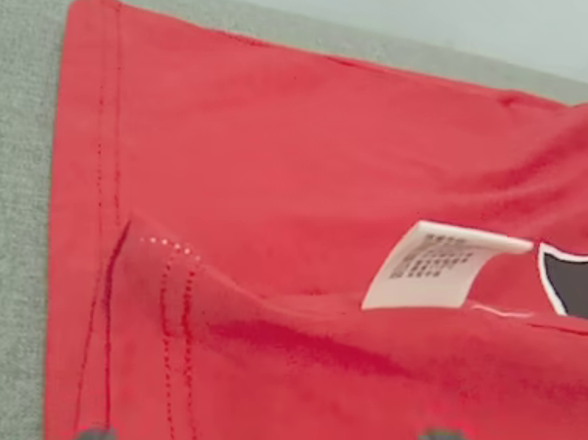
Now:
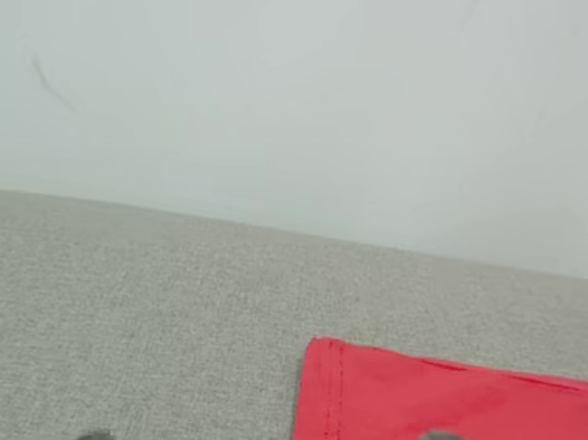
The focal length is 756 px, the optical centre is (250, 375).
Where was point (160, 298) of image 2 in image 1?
out of view
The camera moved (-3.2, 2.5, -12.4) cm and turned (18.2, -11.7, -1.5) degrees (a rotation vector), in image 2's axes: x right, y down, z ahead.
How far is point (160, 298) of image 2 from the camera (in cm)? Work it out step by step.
In image 1: out of view, so can't triangulate
Depth: about 35.9 cm
